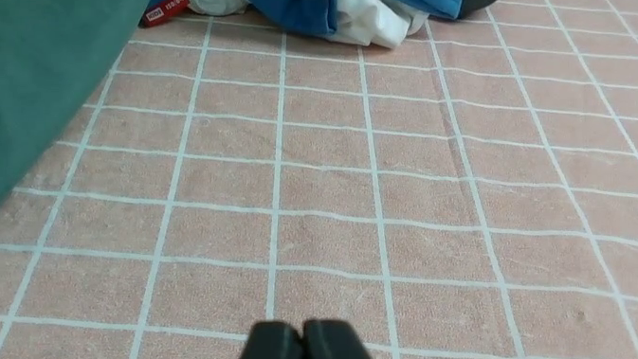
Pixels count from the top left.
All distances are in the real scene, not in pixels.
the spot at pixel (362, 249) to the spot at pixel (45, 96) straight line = 16 cm
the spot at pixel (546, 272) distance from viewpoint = 39 cm
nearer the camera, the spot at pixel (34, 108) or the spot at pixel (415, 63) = the spot at pixel (34, 108)
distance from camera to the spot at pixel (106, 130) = 43 cm
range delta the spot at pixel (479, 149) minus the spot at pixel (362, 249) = 9 cm
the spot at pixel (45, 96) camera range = 39 cm
